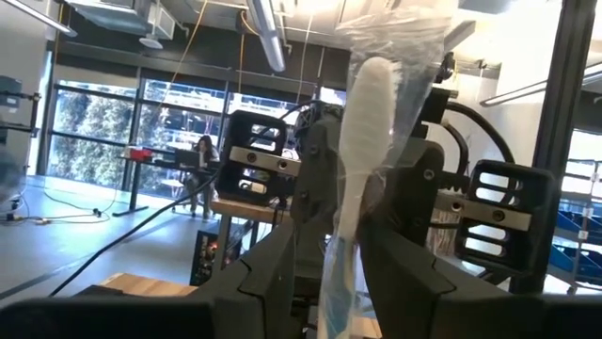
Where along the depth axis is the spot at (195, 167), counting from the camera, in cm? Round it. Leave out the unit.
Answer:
390
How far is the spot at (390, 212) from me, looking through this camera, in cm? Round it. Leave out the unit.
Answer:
15
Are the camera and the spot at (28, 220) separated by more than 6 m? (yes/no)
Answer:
No.
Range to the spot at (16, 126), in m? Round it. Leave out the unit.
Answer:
3.60
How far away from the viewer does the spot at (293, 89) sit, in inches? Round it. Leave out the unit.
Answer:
175
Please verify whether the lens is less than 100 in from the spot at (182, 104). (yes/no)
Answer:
No.
